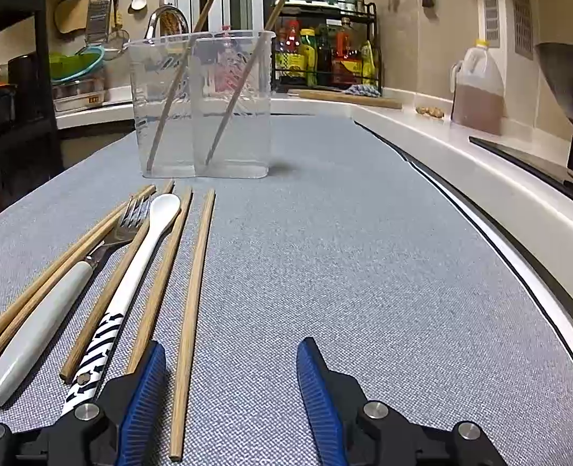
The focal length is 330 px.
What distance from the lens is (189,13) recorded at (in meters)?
1.21

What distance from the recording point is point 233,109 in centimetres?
31.4

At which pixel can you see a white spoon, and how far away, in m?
(145, 250), 0.186 m

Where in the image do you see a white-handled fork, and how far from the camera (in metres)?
(37, 331), 0.111 metres

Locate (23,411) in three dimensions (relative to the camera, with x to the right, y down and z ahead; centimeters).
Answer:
(-9.9, 6.7, 8.2)

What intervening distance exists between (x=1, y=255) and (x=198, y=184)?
19.6 cm

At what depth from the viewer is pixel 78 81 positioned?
1.01m

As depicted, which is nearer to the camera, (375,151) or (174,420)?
(174,420)

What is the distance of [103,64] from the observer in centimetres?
111.8

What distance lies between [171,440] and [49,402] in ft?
0.17

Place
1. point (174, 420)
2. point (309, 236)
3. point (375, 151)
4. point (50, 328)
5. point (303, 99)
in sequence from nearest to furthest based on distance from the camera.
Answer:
point (174, 420), point (50, 328), point (309, 236), point (375, 151), point (303, 99)

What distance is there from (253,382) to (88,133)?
907 millimetres

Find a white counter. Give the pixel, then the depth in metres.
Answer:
(472,175), 0.278 metres

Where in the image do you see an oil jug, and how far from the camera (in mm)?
(478, 89), 676 mm

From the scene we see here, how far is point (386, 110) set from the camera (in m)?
0.72

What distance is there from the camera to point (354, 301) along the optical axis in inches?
6.55

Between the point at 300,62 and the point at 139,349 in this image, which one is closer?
the point at 139,349

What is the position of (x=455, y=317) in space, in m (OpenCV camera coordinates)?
(0.093, 0.042, 0.157)

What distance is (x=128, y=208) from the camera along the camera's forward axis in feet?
0.82

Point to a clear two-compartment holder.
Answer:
(204, 105)

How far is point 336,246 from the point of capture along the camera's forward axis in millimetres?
216

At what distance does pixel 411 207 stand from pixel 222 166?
192mm
